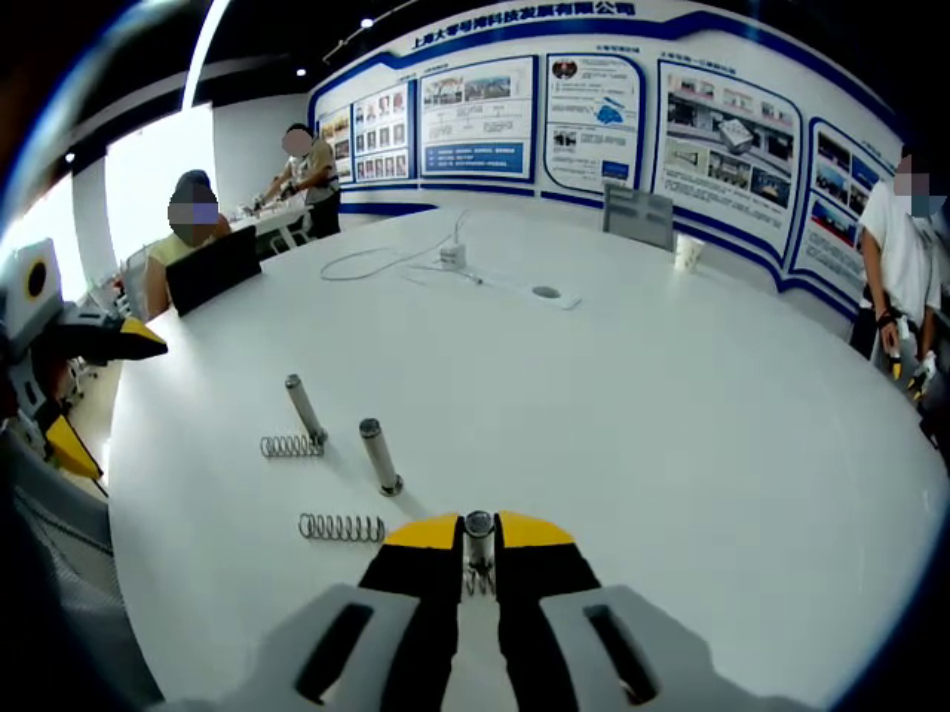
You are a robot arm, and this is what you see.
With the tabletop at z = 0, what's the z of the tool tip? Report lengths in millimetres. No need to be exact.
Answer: Around 49 millimetres.
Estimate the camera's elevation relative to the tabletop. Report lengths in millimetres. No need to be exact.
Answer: Around 173 millimetres.
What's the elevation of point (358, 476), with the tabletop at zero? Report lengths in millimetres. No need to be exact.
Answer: Around 0 millimetres.
